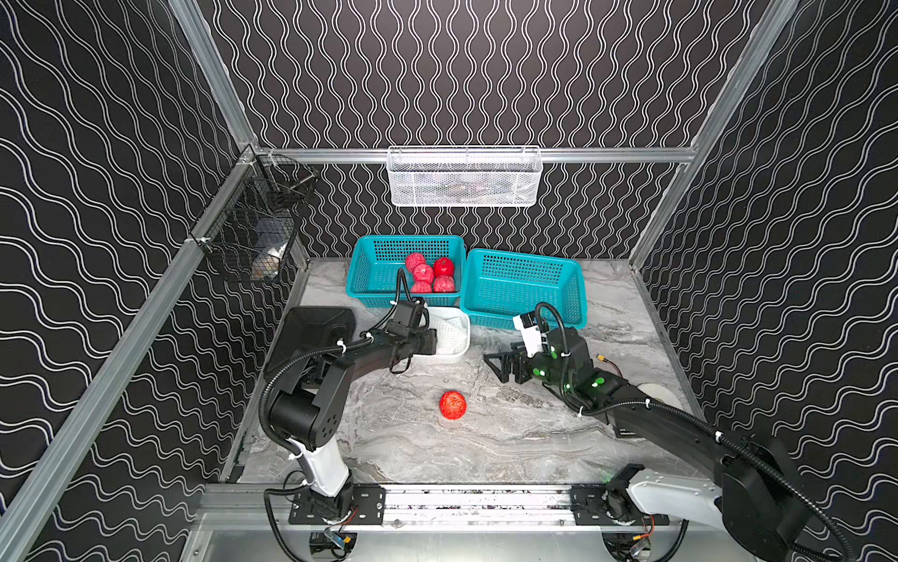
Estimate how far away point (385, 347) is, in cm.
66.4
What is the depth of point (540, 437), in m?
0.854
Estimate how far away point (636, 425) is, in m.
0.546
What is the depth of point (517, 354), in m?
0.719
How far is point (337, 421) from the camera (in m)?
0.522
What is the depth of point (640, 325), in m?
1.064
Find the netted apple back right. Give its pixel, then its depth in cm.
(413, 260), 113.7 cm
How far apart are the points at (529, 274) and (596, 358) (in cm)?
33.0
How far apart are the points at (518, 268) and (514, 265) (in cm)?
1.7
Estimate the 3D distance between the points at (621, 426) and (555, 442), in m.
0.316
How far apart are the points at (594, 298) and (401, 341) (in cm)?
70.8
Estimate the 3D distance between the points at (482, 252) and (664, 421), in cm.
71.2
